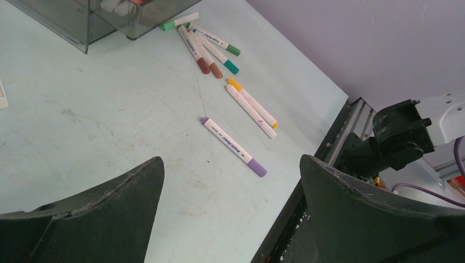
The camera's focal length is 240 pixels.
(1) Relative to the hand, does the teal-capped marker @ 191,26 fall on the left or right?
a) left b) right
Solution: a) left
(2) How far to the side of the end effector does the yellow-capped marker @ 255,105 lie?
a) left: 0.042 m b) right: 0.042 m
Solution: b) right: 0.042 m
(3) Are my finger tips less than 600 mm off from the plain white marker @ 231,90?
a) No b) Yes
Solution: b) Yes
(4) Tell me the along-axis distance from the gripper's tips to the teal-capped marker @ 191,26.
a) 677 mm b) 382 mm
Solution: b) 382 mm
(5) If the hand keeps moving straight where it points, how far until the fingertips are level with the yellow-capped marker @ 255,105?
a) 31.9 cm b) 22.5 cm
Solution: b) 22.5 cm
